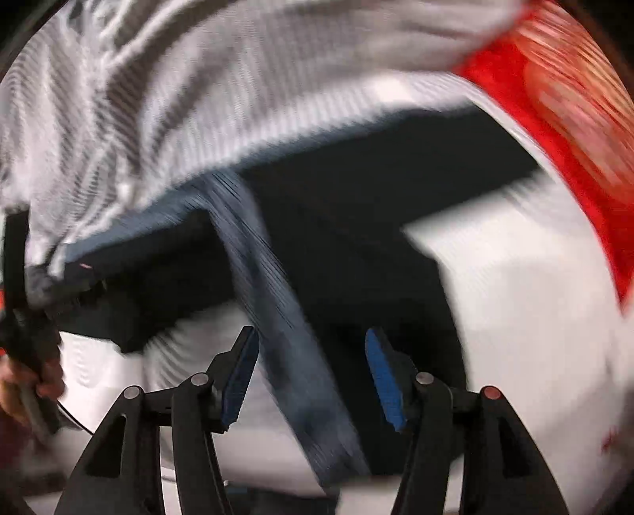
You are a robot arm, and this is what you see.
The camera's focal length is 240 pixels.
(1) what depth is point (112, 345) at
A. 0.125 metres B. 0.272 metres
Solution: B
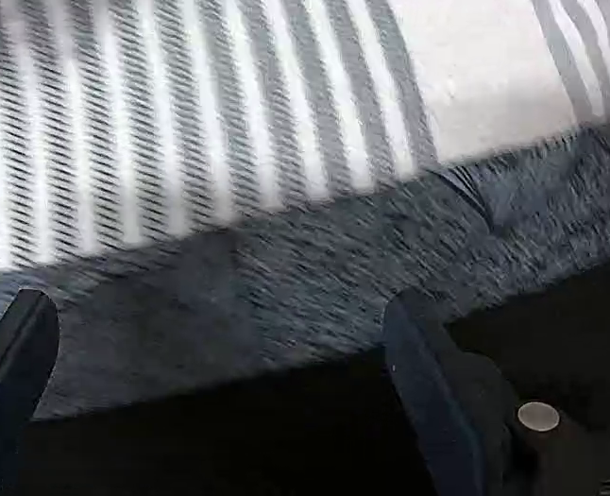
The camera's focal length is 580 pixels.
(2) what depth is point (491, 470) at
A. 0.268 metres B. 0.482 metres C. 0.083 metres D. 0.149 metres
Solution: C
